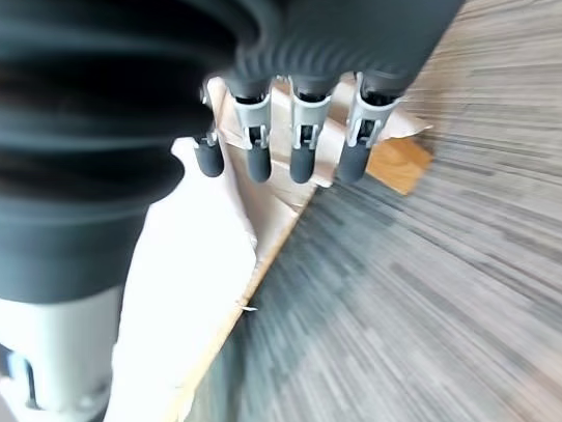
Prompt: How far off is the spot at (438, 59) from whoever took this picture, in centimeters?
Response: roughly 93.4 cm

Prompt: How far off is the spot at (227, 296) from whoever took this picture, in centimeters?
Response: roughly 72.8 cm

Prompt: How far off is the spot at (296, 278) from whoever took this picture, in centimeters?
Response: roughly 104.1 cm

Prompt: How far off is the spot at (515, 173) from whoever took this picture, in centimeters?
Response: roughly 61.9 cm

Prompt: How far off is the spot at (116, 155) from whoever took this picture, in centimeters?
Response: roughly 6.5 cm

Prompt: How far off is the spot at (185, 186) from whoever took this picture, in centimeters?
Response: roughly 68.3 cm

